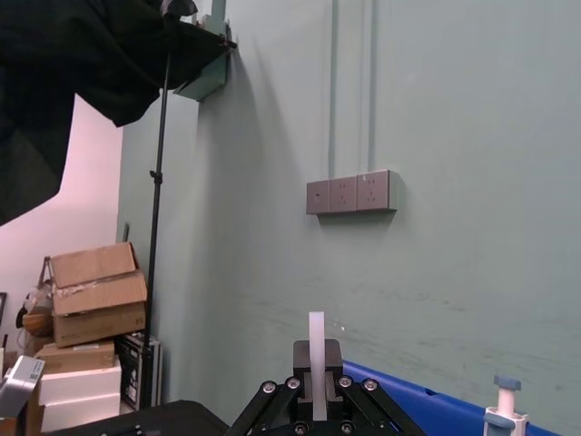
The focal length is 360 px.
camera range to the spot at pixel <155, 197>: 1.210 meters
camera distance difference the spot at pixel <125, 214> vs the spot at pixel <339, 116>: 1.434 meters
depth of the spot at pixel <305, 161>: 1.046 meters
